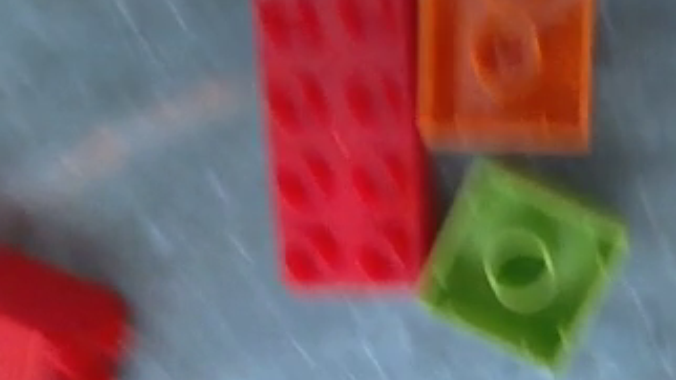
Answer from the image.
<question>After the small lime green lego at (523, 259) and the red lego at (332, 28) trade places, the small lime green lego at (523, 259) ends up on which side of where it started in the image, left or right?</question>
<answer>Left</answer>
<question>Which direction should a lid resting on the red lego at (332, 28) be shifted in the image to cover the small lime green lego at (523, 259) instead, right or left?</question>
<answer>Right</answer>
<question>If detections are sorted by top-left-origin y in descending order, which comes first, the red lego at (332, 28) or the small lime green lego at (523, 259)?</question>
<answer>The small lime green lego</answer>
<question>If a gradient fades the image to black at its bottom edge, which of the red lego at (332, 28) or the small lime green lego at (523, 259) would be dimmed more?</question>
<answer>The small lime green lego</answer>
